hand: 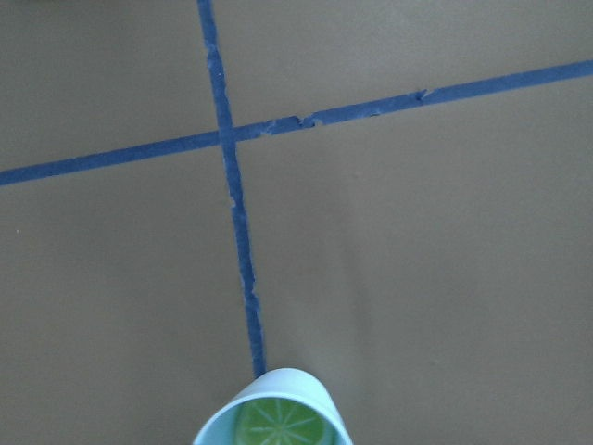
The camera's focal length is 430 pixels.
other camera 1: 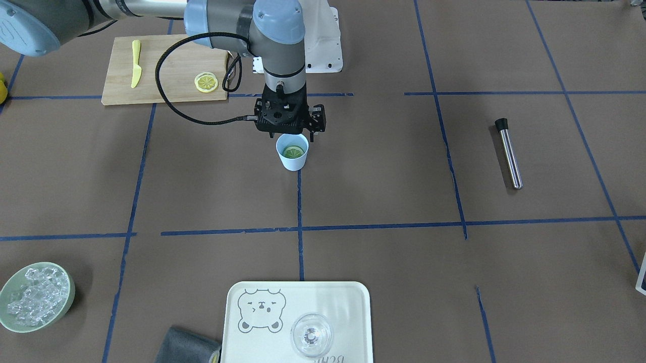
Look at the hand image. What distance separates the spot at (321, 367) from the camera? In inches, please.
10.6 inches

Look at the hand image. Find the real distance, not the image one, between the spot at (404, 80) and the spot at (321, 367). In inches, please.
7.6 inches

